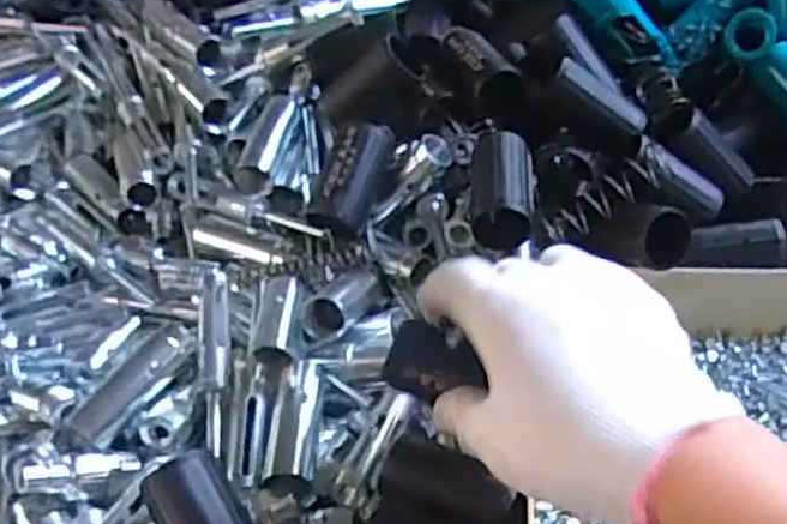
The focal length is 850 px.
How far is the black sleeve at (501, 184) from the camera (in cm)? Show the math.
Edges: (502, 130), (501, 251)
Actual size ≈ 6.7 cm
Size in the image = √((502 − 501)² + (251 − 130)²) = 121 px
Depth = focal length × actual size / size in the image = 850 × 6.7 / 121 = 47.1 cm
